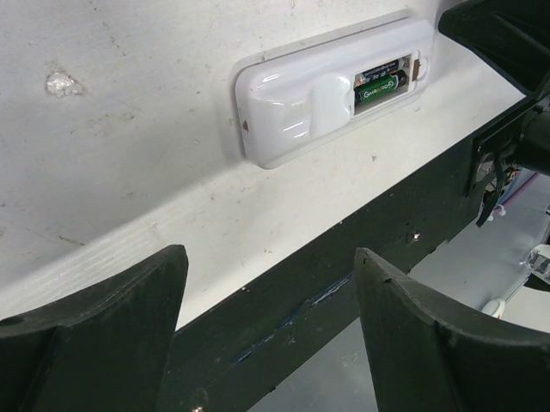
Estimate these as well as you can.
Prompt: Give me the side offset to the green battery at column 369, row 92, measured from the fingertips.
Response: right: 5.1 cm

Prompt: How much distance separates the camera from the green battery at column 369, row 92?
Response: 20.1 cm

